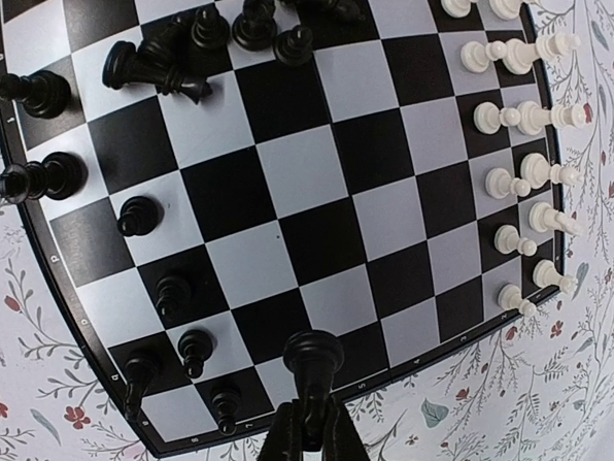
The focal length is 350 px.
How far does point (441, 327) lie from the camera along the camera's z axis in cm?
17.6

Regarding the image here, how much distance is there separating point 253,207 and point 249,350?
0.066 meters

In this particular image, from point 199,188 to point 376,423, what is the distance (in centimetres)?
18.1

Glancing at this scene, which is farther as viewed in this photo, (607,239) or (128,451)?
(607,239)

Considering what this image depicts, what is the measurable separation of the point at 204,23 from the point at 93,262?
105mm

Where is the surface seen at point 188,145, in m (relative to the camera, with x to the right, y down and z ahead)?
(-0.046, -0.033, 0.129)

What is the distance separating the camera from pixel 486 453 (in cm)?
24.7

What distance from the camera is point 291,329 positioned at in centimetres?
15.6

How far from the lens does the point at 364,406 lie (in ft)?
0.648

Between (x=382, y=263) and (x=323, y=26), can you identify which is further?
(x=382, y=263)

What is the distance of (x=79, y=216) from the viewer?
0.125 m

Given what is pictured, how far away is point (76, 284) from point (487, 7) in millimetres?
241

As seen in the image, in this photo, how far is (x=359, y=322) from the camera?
0.163 meters

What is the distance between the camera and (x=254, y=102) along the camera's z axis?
5.17 inches

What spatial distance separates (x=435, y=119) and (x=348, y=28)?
5.6 cm

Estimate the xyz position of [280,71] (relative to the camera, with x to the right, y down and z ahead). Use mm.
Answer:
(-10, -63, 131)

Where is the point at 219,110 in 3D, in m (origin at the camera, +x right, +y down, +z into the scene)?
(-0.034, -0.047, 0.129)

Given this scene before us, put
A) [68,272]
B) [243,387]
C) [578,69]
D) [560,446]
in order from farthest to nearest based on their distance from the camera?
[560,446]
[578,69]
[243,387]
[68,272]

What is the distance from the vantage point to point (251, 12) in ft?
0.328

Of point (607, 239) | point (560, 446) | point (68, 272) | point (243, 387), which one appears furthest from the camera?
point (560, 446)

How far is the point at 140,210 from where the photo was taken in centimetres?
12.4

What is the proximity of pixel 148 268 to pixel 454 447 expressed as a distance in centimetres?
26.4

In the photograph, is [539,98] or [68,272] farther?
[539,98]
